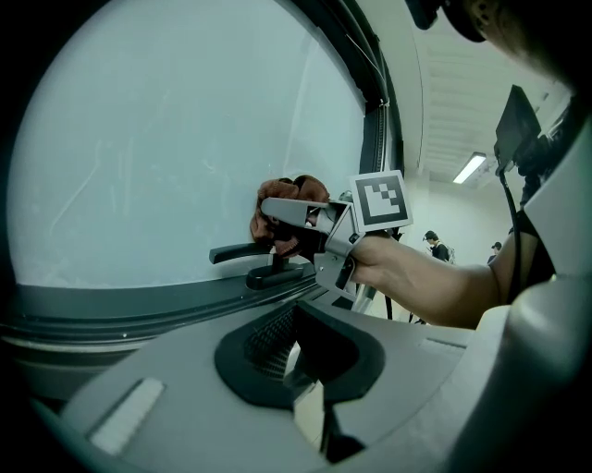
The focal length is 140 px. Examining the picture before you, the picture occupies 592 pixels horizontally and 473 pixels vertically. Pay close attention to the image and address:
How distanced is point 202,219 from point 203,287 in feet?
0.299

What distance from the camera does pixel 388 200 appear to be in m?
0.131

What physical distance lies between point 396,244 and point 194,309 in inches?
9.51

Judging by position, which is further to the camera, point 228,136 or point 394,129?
point 394,129

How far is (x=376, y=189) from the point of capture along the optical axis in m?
0.134

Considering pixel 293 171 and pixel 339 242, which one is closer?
pixel 339 242

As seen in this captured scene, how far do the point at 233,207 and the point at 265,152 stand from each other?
0.103 metres

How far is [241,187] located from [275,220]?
0.071 meters

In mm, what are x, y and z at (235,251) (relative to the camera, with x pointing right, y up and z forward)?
(-74, -20, 161)

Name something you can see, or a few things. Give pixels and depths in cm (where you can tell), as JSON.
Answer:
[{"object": "cloth", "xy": [264, 227], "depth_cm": 19.5}, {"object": "glass", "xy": [158, 158]}, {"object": "black window handle", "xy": [244, 252]}]

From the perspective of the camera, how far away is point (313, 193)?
0.193 metres

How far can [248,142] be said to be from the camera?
0.595ft

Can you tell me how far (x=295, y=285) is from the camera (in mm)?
238

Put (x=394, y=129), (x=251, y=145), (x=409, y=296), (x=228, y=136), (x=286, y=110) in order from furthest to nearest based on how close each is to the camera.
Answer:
(x=394, y=129) > (x=286, y=110) > (x=251, y=145) > (x=228, y=136) > (x=409, y=296)

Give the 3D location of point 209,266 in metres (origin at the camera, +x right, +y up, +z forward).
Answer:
(-0.123, -0.045, 0.178)

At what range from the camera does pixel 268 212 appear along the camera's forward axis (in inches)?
7.41

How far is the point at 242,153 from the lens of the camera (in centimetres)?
18.0

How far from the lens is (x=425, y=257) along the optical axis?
0.137 metres
